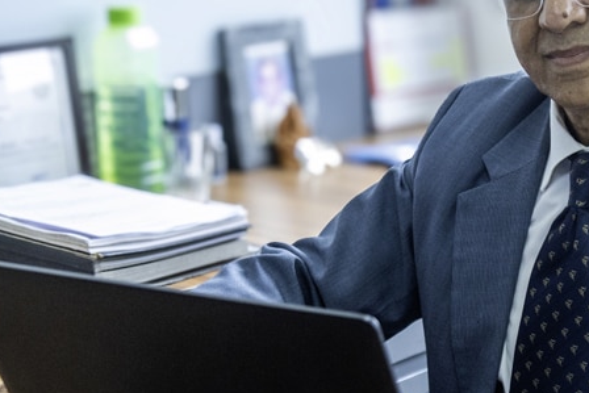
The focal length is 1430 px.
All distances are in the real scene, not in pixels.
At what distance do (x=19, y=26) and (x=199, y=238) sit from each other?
593 mm

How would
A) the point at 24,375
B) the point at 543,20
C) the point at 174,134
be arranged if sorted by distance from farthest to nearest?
the point at 174,134 > the point at 543,20 > the point at 24,375

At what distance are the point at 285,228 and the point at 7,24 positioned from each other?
21.6 inches

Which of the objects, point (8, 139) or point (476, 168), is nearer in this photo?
point (476, 168)

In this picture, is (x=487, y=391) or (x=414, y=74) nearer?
(x=487, y=391)

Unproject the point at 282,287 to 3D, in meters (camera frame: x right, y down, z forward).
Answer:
(-0.01, 0.10, 1.63)

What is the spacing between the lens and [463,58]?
3027mm

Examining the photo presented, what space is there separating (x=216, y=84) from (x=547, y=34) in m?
1.16

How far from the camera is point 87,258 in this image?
180 centimetres

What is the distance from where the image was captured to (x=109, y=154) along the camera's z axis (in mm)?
2401

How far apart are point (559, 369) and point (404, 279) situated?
27 cm

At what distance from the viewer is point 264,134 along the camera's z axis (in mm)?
2642

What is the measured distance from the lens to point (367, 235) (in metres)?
1.67

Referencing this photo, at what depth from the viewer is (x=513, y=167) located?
62.2 inches

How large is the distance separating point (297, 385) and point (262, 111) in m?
1.68

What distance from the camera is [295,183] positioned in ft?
8.14

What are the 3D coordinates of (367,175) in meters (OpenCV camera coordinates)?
(0.13, -0.04, 2.50)

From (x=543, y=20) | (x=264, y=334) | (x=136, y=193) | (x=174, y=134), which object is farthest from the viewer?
(x=174, y=134)

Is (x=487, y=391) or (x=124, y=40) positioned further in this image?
(x=124, y=40)

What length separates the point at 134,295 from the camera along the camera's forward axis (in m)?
1.01

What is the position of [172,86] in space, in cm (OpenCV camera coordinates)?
(-20, -18, 243)

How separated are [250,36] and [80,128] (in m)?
0.37

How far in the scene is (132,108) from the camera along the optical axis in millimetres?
2383
